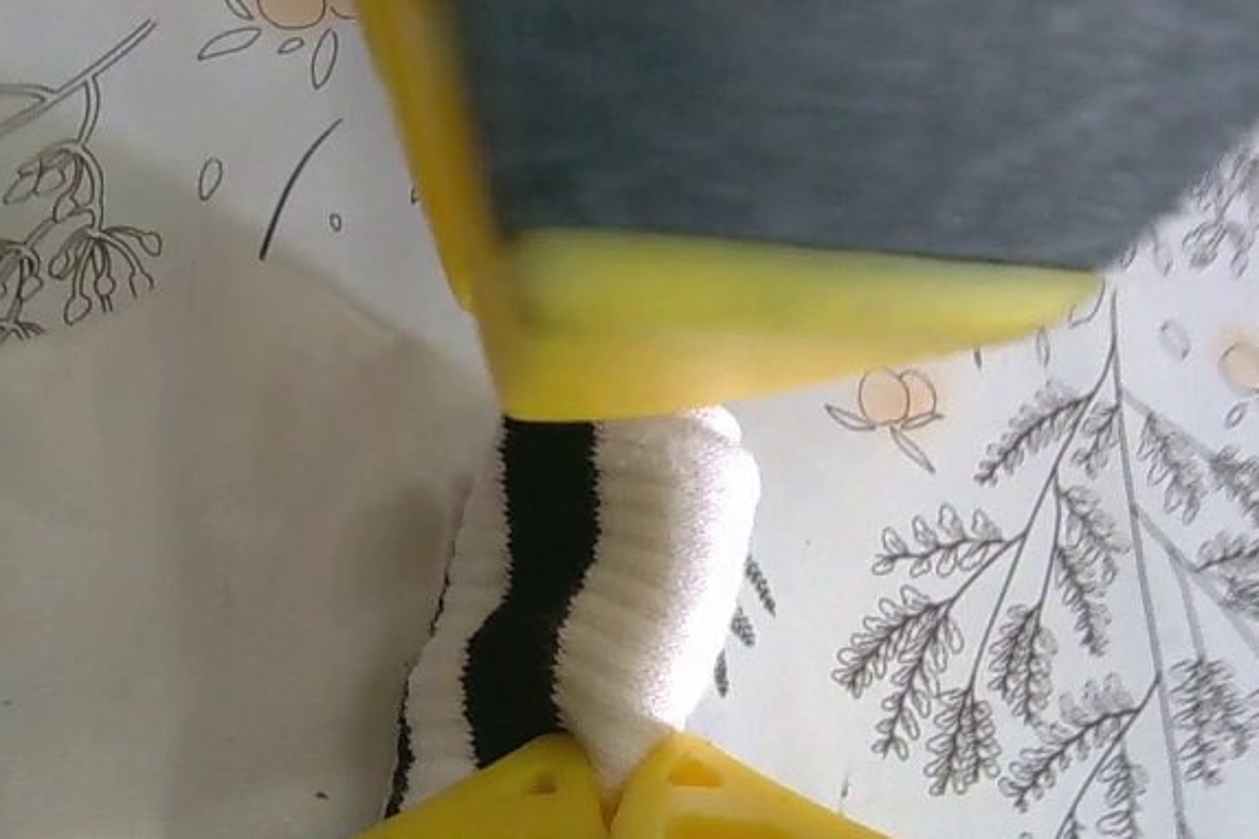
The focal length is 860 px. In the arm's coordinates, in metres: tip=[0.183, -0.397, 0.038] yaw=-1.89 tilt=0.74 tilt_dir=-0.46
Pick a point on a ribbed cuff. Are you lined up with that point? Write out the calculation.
Ribbed cuff: pixel (618, 569)
Spot straight below the gripper: (586, 772)
Error right in the image ≈ 0.000 m
Error up in the image ≈ 0.022 m
Image right, in the arm's axes = (cos(yaw), sin(yaw)) = (cos(-1.89), sin(-1.89)) = (-0.314, -0.949)
Image up, in the arm's axes = (-sin(yaw), cos(yaw)) = (0.949, -0.314)
Move = error right × image right + error up × image up = 0.000 × (-0.314, -0.949) + 0.022 × (0.949, -0.314) = (0.021, -0.007) m
New position = tip + move = (0.183, -0.397) + (0.021, -0.007) = (0.204, -0.404) m
Length of the move = √(0.021² + (-0.007)²) = 0.022 m
Lined up (within 0.02 m)? 0.022 ≥ 0.02, so no
